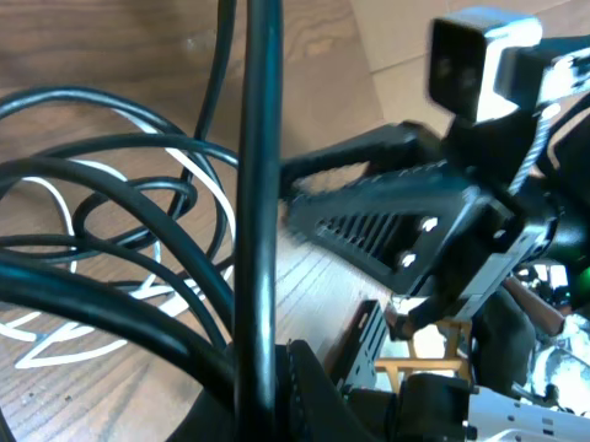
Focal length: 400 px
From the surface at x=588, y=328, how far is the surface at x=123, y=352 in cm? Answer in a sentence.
The estimated distance from the surface at x=123, y=352 to the surface at x=588, y=328 is 29.6 centimetres.

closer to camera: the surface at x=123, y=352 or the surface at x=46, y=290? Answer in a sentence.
Of the surface at x=123, y=352 and the surface at x=46, y=290, nearest the camera position is the surface at x=46, y=290.

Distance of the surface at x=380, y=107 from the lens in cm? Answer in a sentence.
The distance between the lens and the surface at x=380, y=107 is 87.3 centimetres.

